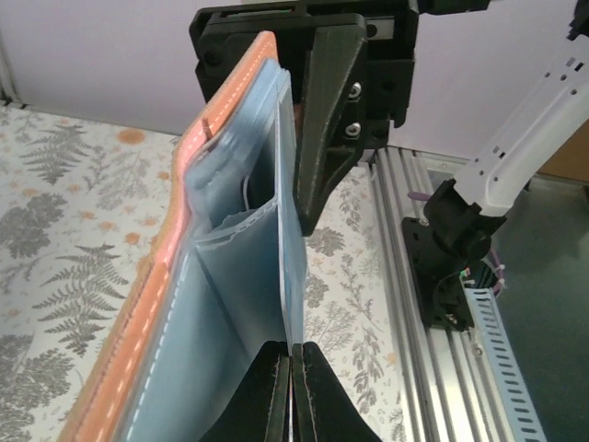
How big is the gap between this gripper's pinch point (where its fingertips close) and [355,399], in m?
0.394

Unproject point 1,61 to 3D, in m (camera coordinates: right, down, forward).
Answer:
(-0.525, -0.286, 0.691)

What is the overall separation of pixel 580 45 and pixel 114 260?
0.569 metres

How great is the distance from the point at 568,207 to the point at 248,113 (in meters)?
0.874

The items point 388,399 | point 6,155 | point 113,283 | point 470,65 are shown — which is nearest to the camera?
point 388,399

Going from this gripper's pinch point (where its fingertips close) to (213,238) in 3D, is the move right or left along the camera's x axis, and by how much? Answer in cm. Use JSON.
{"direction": "left", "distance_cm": 1.7}

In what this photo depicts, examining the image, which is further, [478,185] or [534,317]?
[534,317]

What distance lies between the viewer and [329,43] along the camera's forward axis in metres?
0.154

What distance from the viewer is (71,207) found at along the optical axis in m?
0.556

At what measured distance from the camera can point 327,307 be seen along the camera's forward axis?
1.721ft

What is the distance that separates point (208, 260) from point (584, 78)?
1.443ft

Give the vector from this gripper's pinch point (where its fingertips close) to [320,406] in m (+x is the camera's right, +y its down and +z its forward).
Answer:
(0.005, -0.005, -0.032)

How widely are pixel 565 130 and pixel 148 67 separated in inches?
25.48

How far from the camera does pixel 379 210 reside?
2.237ft

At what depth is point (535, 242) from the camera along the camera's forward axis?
69.2 centimetres

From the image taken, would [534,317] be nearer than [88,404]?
No

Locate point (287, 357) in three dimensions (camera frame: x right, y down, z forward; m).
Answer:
(-0.002, 0.029, 0.084)

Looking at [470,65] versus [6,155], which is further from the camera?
[470,65]

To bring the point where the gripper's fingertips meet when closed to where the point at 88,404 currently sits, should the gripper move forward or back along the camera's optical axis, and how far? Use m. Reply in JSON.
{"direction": "back", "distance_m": 0.042}

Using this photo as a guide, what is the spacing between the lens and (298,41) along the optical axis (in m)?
0.165

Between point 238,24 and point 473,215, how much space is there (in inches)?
15.53

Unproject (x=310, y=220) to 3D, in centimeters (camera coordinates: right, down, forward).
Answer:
(0.6, 0.0, 14.2)

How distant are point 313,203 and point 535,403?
495 millimetres

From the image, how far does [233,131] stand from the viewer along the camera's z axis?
0.315ft

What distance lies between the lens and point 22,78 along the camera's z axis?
2.378 ft

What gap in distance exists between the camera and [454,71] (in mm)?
713

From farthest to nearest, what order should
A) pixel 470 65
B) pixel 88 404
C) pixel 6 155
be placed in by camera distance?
pixel 470 65 > pixel 6 155 > pixel 88 404
